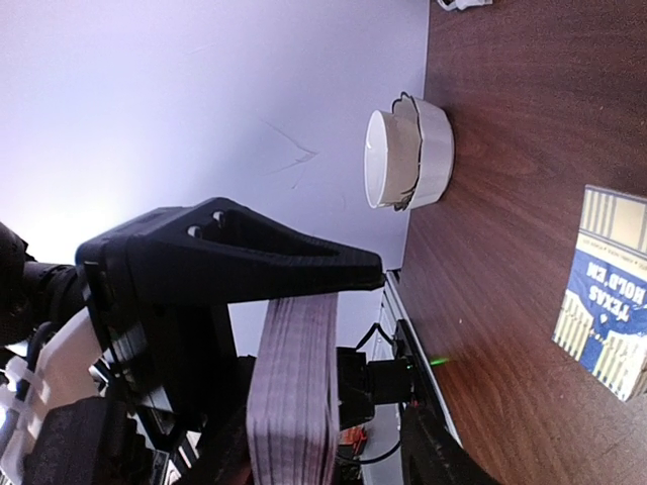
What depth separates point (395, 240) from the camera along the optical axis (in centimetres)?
57.7

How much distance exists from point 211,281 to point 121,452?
2.21 inches

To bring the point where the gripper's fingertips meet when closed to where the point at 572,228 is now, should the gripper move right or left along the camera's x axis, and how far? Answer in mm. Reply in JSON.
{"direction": "right", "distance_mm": 148}

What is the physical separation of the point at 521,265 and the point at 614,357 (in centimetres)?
12.0

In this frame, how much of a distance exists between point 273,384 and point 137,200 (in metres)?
0.555

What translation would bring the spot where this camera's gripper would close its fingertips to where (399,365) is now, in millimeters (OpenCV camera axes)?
(92, 112, 336)

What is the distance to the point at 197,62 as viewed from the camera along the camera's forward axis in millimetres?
431

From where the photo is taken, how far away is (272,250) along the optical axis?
132mm

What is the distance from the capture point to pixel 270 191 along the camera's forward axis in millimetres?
532

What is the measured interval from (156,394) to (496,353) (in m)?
0.258

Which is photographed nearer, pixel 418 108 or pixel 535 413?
pixel 535 413

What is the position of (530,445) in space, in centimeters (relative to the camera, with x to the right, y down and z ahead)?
(14.8, 15.1, 19.1)

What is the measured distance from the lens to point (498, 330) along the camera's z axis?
10.09 inches

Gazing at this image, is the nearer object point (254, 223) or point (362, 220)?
point (254, 223)

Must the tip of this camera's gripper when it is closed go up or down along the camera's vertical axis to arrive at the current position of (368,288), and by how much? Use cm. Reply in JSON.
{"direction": "up", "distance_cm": 3.9}

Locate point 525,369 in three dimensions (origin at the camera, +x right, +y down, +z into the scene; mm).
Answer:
(146, 96, 214)

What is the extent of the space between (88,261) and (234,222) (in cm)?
5.9

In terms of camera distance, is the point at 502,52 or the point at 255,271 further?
the point at 502,52

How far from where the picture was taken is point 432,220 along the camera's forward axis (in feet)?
1.355

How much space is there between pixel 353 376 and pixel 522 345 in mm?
230

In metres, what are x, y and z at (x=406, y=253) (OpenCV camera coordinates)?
(0.118, 0.020, 0.508)

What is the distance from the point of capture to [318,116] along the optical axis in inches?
18.96

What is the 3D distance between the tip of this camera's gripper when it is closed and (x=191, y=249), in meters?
0.066

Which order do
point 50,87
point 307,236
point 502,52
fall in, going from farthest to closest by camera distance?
point 50,87, point 502,52, point 307,236

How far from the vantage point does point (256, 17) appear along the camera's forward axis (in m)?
0.407

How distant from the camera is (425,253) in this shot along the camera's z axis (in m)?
0.436

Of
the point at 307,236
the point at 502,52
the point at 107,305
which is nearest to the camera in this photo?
the point at 107,305
